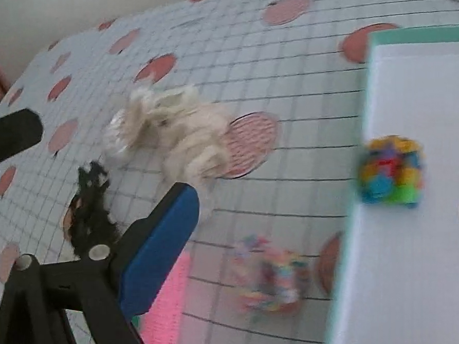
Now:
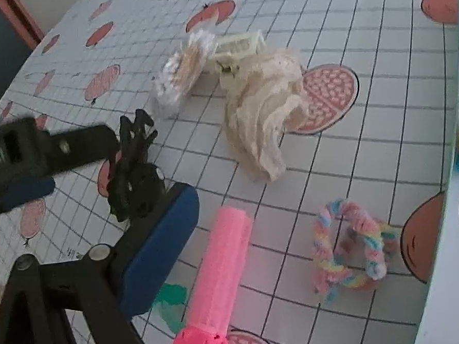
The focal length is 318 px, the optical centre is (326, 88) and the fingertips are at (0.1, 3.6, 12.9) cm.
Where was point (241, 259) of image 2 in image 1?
[182, 290]
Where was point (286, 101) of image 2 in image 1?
[203, 151]
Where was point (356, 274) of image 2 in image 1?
[274, 299]
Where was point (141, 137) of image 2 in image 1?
[96, 187]
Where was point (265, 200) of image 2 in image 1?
[199, 238]
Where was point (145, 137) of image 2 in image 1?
[99, 186]
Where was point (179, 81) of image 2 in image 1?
[124, 135]
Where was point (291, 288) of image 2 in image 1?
[225, 314]
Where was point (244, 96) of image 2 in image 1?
[174, 147]
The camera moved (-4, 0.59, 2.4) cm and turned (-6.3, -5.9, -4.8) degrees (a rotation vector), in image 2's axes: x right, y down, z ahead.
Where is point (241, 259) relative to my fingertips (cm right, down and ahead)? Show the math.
Match in image 1: (182, 290)
Lens distortion: too large to triangulate
Depth ~ 16.5 cm
Right of the camera ~ -5.0 cm
Down from the camera ~ 10.2 cm
From the fingertips = (right, down, depth) - fingertips = (-5.0, 10.2, 16.5) - (0.1, 3.6, 12.9) = (-5.1, 6.6, 3.6) cm
Between the fingers? no
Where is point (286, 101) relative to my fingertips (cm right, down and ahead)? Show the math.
Match in image 1: (203, 151)
Lens distortion: too large to triangulate
Depth ~ 18.2 cm
Right of the camera = (x - centre x) * depth / focal length = (286 - 326) * 18.2 / 318 = -2.3 cm
Down from the camera = (y - centre y) * depth / focal length = (101 - 88) * 18.2 / 318 = 0.7 cm
From the fingertips = (right, down, depth) - fingertips = (-2.3, 0.7, 18.2) - (0.1, 3.6, 12.9) = (-2.4, -2.9, 5.3) cm
Between the fingers? no
